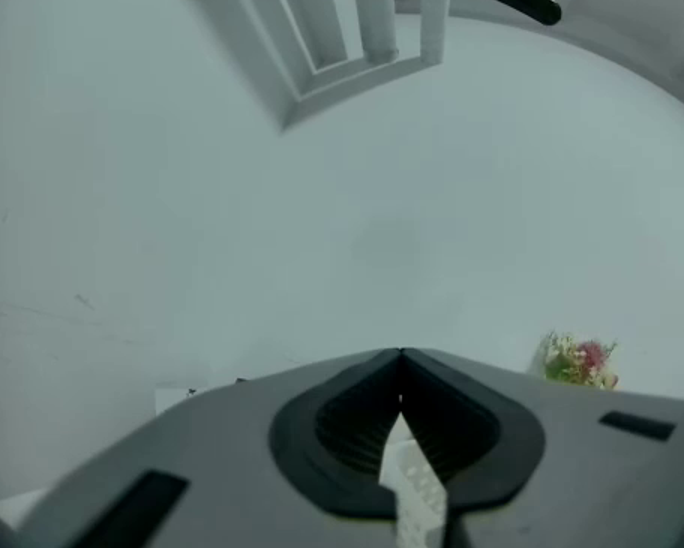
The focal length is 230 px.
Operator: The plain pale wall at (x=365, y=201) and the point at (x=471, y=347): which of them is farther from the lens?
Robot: plain pale wall at (x=365, y=201)
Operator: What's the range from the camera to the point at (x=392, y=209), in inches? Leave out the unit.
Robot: 21.9
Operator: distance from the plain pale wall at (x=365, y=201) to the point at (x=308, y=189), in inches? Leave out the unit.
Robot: 7.0
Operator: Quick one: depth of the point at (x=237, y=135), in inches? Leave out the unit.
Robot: 22.0
